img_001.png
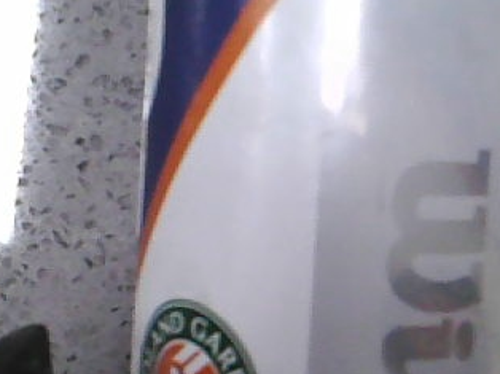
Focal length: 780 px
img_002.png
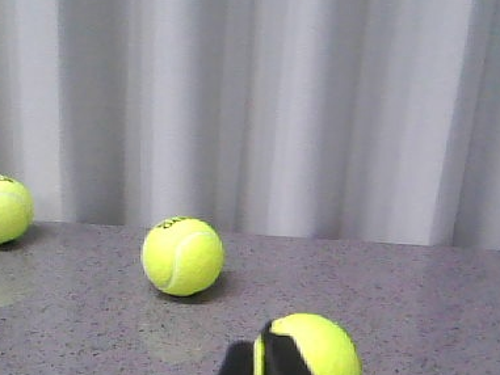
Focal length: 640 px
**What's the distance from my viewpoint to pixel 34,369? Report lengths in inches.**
17.0 inches

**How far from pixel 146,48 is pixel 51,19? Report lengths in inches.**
3.7 inches

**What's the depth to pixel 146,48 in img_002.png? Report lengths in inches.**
25.9 inches

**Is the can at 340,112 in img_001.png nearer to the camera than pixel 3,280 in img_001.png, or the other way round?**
The can at 340,112 in img_001.png

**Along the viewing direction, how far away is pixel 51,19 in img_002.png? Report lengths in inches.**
24.4 inches

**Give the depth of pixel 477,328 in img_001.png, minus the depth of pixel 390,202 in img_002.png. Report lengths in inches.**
-23.6 inches

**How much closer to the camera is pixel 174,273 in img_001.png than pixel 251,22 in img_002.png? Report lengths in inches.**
21.7 inches

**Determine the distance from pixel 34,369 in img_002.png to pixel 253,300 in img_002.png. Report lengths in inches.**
7.4 inches

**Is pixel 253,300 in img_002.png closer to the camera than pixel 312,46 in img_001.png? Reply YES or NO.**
NO

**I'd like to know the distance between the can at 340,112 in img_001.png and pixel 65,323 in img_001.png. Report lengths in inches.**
4.3 inches

